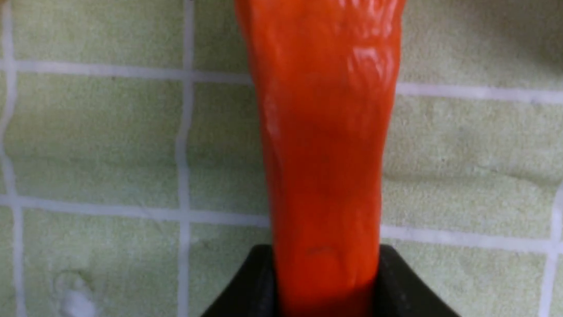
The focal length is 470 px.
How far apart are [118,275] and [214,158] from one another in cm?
4.4

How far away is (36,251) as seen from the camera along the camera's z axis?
13.7 cm

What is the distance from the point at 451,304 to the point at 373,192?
0.169ft

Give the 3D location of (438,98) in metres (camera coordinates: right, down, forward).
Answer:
(0.040, -0.015, 0.117)

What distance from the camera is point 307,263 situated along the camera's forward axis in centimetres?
9.6

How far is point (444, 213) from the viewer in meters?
0.120

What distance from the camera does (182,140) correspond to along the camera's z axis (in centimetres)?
12.7

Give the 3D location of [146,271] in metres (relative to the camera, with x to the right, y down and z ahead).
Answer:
(-0.038, 0.032, 0.134)

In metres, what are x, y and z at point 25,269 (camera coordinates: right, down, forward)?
(-0.073, 0.032, 0.139)

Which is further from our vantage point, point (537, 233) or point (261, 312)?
point (537, 233)

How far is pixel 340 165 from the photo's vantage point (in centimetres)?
9.0

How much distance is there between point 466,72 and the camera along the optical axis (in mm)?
115

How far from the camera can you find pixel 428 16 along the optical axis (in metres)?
0.115

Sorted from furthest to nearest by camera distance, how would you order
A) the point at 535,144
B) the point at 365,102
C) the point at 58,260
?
1. the point at 58,260
2. the point at 535,144
3. the point at 365,102

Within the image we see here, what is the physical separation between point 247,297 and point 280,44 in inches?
1.86

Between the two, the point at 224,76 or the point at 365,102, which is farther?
the point at 224,76

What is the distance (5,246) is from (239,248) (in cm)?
6.7

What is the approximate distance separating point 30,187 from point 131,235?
0.031m

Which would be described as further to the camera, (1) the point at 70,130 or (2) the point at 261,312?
(1) the point at 70,130

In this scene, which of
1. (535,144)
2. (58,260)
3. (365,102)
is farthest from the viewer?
(58,260)

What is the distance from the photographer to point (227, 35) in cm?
12.2

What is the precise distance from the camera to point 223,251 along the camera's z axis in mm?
130

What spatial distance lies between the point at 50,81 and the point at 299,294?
88mm
